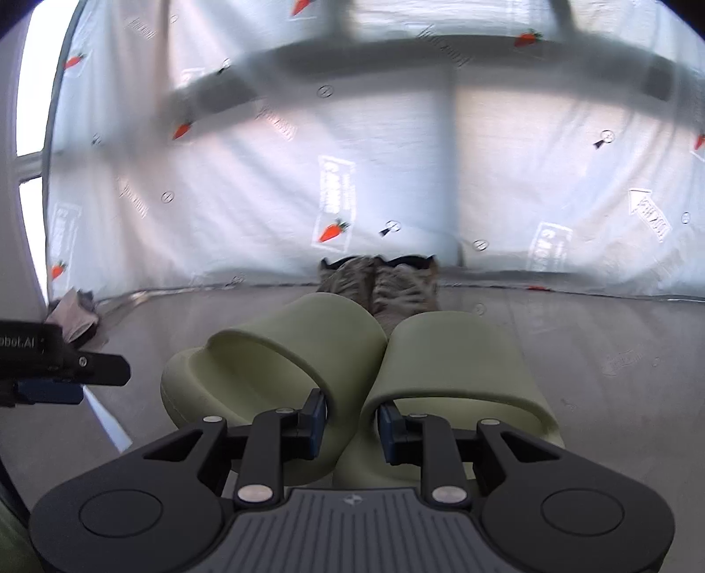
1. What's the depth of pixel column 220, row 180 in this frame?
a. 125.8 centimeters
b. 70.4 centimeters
b.
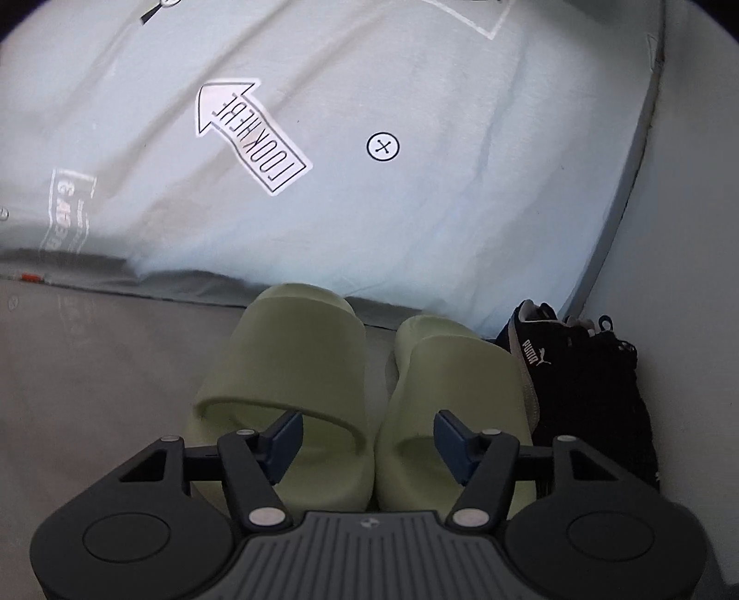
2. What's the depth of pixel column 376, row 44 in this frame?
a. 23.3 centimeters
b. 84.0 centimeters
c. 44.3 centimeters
a.
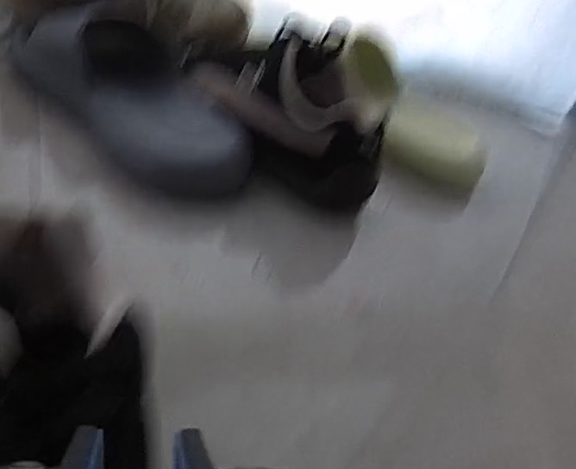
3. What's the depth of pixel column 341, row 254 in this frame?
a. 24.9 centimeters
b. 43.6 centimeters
b.
